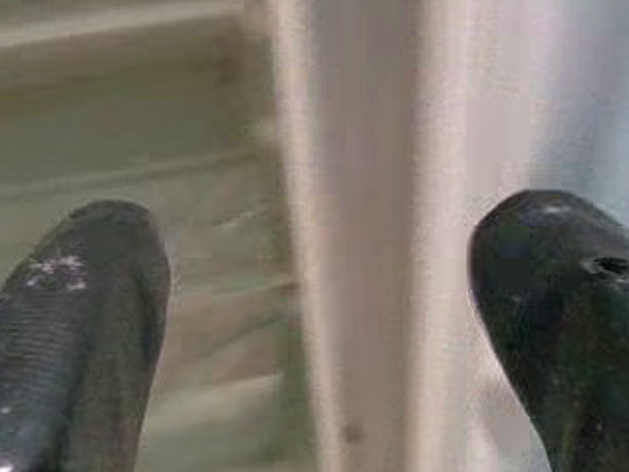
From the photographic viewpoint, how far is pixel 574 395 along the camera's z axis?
81 millimetres

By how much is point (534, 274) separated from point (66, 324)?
0.050 meters

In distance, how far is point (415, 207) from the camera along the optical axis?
25.0 cm

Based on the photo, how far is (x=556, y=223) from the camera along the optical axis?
9.1 centimetres

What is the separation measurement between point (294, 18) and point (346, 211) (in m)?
0.076

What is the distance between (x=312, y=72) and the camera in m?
0.272

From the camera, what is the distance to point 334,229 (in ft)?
1.042

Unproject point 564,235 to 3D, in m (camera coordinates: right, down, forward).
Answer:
(0.027, 0.000, 0.088)

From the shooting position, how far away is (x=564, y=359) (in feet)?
0.271

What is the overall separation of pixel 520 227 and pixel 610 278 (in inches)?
0.80

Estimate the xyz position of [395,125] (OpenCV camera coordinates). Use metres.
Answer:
(0.024, -0.034, 0.245)

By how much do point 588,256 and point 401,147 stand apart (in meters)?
0.168

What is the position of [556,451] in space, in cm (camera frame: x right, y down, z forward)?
(2.5, 2.2, 8.7)

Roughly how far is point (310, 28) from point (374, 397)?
0.594 feet

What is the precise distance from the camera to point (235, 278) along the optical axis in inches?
18.40

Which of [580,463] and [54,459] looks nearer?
[54,459]

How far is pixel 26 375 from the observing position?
0.063 m

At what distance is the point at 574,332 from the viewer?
80mm
